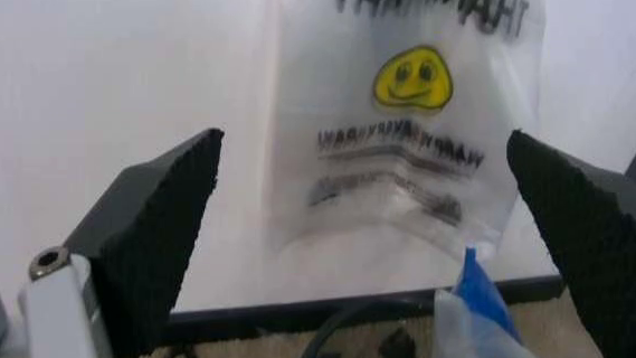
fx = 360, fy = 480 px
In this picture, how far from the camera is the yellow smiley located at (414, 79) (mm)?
426 mm
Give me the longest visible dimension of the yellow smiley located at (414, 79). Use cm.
8.9 cm
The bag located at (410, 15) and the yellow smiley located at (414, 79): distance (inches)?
2.7 in
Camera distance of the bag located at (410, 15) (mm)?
377 mm
